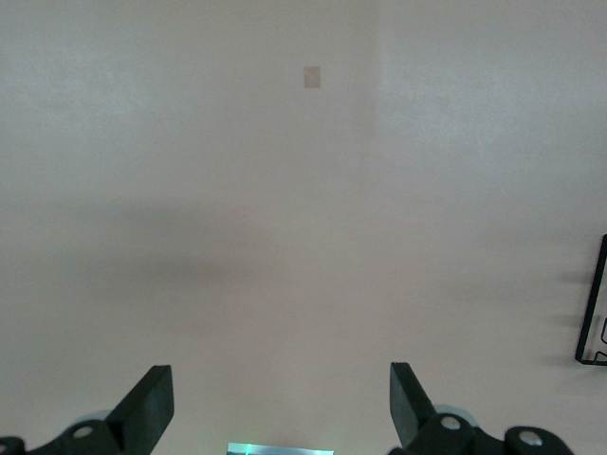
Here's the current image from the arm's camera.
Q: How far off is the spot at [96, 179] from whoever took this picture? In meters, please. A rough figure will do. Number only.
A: 0.57
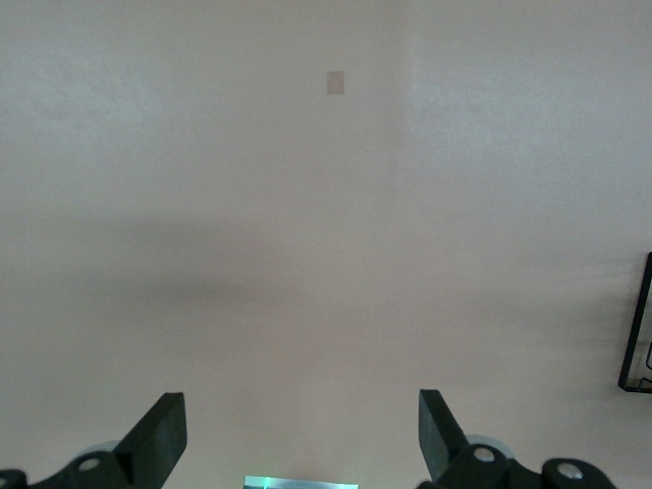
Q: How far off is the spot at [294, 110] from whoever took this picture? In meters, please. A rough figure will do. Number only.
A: 0.54
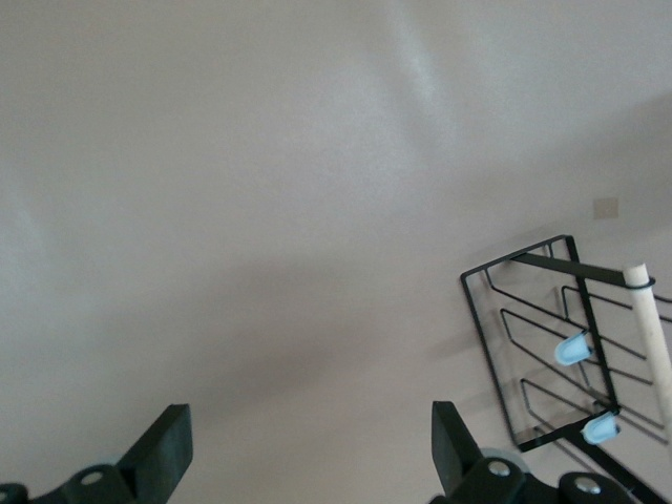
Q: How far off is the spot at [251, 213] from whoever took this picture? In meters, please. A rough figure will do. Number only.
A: 0.42
